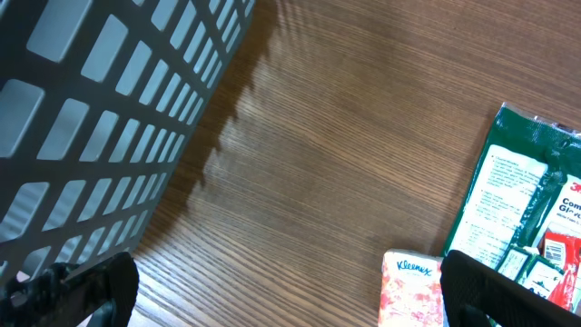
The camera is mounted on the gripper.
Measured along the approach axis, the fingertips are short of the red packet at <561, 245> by 0.137 metres.
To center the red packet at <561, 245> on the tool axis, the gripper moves 0.247 metres right and 0.112 metres down.
